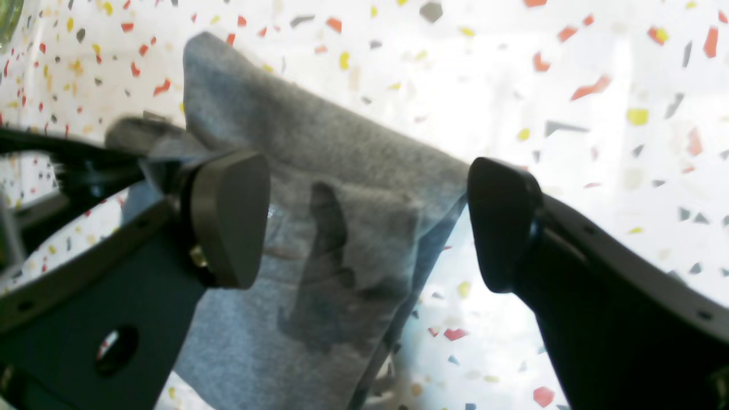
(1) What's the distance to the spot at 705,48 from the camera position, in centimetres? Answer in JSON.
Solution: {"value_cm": 16.1}
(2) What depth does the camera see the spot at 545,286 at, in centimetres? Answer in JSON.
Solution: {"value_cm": 6.9}
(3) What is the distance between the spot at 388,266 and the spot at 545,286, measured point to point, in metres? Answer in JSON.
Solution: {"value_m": 0.132}
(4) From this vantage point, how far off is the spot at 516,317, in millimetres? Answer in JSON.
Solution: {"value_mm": 203}
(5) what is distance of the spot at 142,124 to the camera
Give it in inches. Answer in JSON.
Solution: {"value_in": 10.1}
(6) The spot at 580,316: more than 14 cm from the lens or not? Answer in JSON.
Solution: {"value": false}
